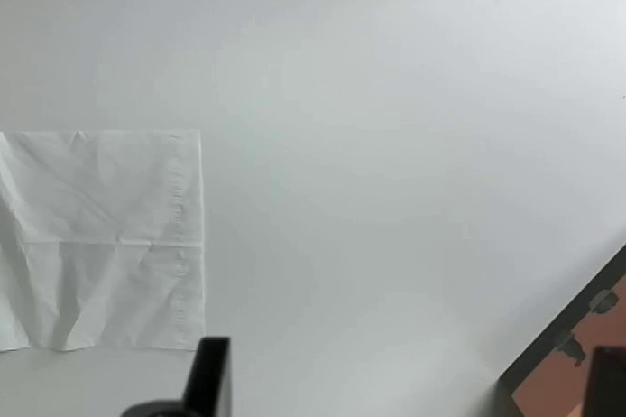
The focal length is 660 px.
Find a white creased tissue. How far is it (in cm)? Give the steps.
Position in the image: (94, 243)
Edge pixels: (79, 131), (82, 349)
Apparent size = √((82 - 79)² + (349 - 131)²) = 218 px
Actual size ≈ 20.7 cm
Depth = focal length · actual size / apparent size = 660 · 20.7 / 218 = 62.7 cm
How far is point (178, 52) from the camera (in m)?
0.56
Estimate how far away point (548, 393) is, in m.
0.56
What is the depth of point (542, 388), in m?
0.57
